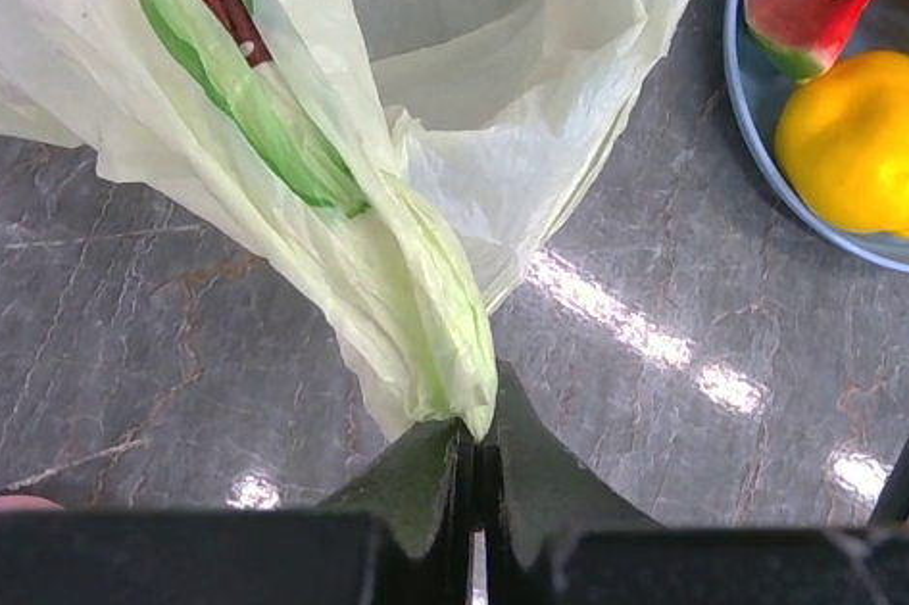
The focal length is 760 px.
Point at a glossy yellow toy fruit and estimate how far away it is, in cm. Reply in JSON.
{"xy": [873, 143], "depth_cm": 28.2}
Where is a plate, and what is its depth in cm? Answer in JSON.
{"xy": [894, 22], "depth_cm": 35.6}
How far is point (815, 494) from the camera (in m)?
0.341
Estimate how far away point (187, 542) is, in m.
0.033
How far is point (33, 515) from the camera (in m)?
0.034
